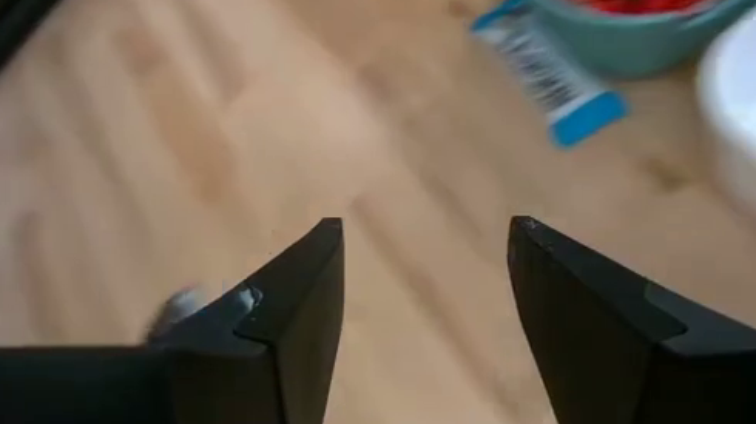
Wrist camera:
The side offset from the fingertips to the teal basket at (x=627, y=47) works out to 3.2 inches to the right.
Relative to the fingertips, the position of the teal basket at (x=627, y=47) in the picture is higher.
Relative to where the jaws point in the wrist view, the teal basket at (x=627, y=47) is 1.1 inches up.
